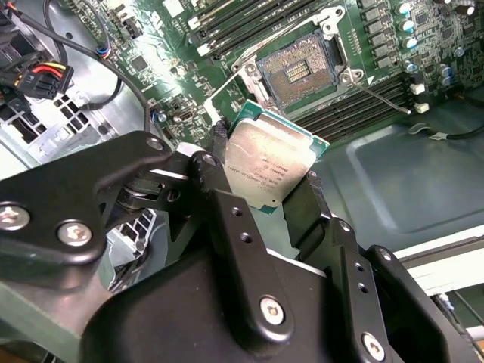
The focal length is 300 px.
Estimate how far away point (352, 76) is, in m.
0.266
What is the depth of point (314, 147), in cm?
14.8
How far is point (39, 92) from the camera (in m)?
0.193
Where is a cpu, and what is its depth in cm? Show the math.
Position in the image: (276, 162)
Endpoints: (227, 140), (300, 180)
Apparent size = sqrt((300 - 227)^2 + (180 - 140)^2) = 83 px
Physical size ≈ 4.2 cm
Depth = focal length * physical size / apparent size = 300 * 4.2 / 83 = 15.2 cm
